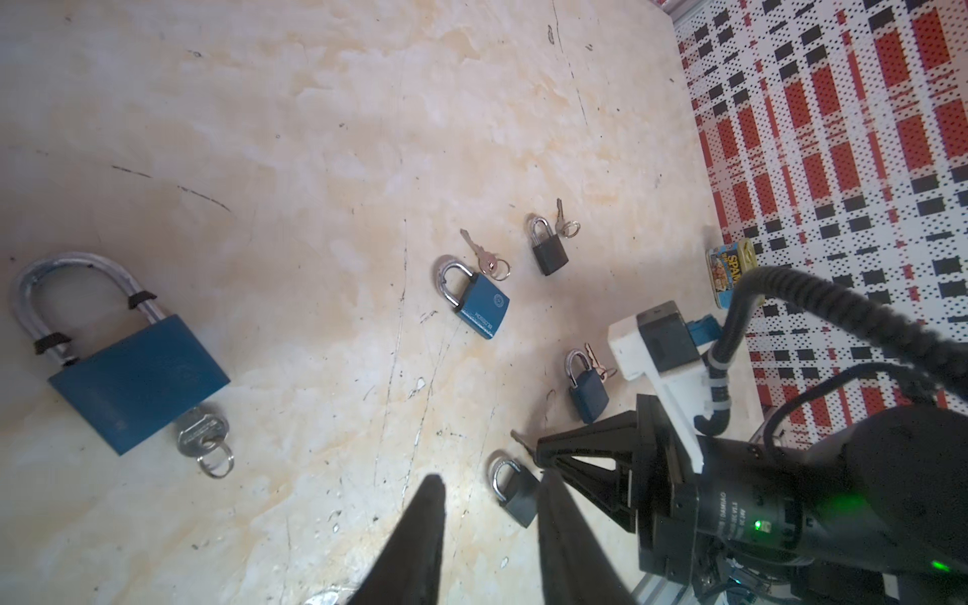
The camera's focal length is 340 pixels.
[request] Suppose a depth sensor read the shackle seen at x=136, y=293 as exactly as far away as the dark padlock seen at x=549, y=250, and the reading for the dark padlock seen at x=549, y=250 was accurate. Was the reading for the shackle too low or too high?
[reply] Too high.
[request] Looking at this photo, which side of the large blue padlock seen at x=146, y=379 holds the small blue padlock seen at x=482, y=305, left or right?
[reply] Right.
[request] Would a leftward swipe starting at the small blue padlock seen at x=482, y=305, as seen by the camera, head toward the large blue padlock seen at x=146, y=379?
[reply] Yes.
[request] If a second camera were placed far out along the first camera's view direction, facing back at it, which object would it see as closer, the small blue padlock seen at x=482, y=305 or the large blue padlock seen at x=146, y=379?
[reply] The small blue padlock.
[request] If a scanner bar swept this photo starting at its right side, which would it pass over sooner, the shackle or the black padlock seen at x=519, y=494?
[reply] The black padlock.
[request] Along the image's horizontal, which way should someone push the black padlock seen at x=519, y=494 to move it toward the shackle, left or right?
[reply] Left.
